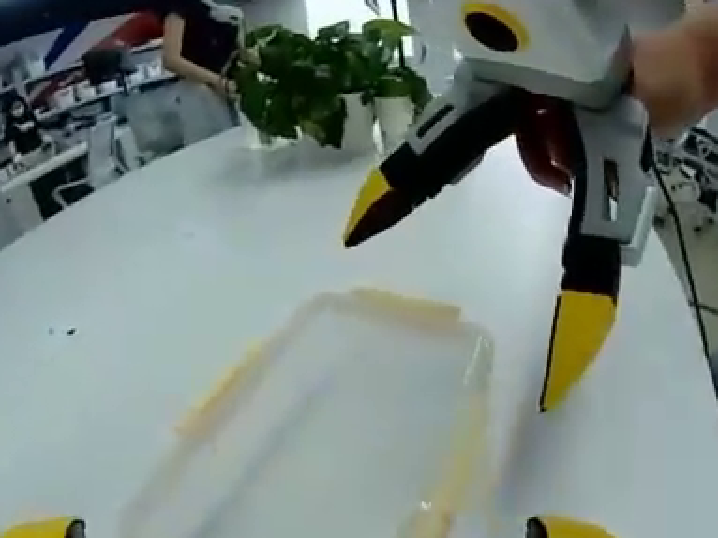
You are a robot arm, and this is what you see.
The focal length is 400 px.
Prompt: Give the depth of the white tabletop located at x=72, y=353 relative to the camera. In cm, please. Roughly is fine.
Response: 31 cm.

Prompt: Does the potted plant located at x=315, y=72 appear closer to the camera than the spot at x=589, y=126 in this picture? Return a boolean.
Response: false

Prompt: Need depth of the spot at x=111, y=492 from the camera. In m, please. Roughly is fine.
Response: I'd say 0.18 m.

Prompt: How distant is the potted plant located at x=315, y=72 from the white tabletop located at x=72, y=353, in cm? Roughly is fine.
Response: Roughly 56 cm in a straight line.

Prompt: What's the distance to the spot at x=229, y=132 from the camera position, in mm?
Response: Approximately 1177 mm.

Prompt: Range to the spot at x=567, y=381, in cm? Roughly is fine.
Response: That's 13 cm.

